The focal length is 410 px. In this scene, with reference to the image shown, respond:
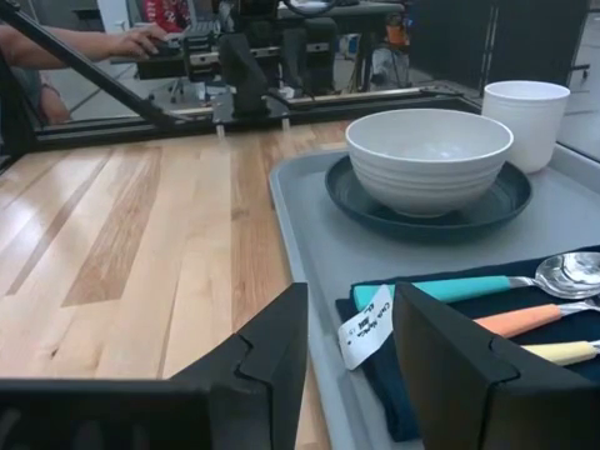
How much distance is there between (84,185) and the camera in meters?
0.525

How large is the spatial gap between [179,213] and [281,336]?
1.295 feet

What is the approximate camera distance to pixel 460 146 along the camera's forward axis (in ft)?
1.367

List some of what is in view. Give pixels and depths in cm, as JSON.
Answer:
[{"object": "teal-handled spoon", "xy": [580, 271], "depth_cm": 28.3}]

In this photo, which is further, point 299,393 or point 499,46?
point 499,46

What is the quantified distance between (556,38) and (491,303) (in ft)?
14.813

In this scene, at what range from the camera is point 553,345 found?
237 mm

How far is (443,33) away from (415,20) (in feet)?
1.728

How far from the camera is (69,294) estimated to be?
33.7cm

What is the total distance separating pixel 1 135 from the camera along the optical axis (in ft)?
2.048

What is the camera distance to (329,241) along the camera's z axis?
374mm

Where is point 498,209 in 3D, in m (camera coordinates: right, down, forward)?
(0.188, -0.015, 0.378)

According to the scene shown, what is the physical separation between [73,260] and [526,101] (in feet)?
1.572

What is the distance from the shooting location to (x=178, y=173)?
21.38 inches

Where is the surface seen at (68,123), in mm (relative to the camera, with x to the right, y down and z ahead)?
(-400, -176, 708)

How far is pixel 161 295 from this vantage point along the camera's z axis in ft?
1.074

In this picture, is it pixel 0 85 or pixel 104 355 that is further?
pixel 0 85

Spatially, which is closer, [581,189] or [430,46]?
[581,189]
